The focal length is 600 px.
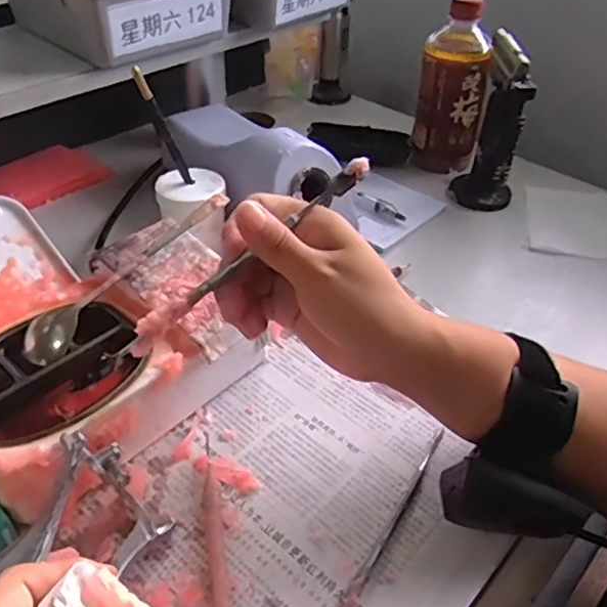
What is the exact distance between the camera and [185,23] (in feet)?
1.691

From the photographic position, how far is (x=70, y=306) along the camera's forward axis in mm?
394

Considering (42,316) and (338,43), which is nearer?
(42,316)

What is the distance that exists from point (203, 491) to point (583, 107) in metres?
0.701

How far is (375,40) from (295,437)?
1.113 metres

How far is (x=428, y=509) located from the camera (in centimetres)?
35.6

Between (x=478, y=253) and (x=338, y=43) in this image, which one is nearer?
(x=478, y=253)

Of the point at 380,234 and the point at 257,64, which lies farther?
the point at 257,64

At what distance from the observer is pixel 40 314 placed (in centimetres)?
38.8

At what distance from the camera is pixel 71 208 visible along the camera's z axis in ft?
1.950

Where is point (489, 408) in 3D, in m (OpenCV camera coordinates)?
(0.100, 0.056, 0.328)

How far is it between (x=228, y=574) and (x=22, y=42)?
0.485 meters

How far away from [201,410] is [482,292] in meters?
0.321

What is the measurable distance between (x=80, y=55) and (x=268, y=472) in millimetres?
382

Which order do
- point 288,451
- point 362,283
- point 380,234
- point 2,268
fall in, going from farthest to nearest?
1. point 380,234
2. point 2,268
3. point 288,451
4. point 362,283

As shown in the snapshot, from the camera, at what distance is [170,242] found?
0.421m

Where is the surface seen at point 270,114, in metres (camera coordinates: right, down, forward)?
(-0.042, -0.245, 0.771)

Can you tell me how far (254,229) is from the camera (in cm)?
29.3

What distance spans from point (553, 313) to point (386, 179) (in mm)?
211

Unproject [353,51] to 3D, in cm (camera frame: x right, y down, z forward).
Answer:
(11.3, -57.0, 134.3)

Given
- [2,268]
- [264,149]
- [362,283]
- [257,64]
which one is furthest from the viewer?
[257,64]

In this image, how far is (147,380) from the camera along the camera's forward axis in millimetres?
351

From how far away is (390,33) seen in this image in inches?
48.61
